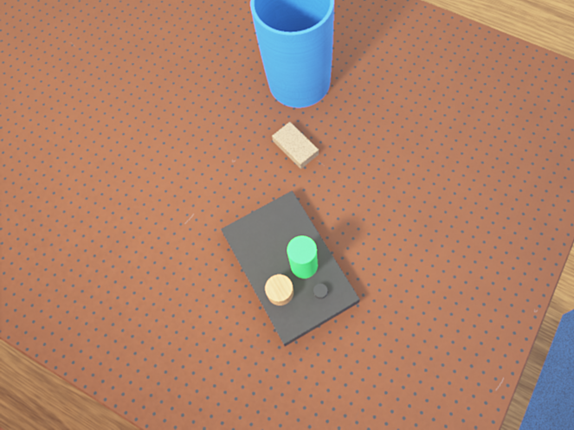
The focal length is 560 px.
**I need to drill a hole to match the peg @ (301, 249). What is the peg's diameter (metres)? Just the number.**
0.028

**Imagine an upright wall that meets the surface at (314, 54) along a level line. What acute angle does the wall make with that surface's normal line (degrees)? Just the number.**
89

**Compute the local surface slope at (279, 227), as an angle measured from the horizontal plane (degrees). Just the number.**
0

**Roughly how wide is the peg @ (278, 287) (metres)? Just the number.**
0.028

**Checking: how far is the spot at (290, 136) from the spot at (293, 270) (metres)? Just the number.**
0.167

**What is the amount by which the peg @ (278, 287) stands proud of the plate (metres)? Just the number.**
0.019

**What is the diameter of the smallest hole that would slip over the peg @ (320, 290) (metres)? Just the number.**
0.014

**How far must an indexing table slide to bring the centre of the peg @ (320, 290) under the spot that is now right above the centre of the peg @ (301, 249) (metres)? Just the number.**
0.034

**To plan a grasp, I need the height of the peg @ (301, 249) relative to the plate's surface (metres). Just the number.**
0.054

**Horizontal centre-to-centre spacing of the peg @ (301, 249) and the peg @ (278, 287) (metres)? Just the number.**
0.038

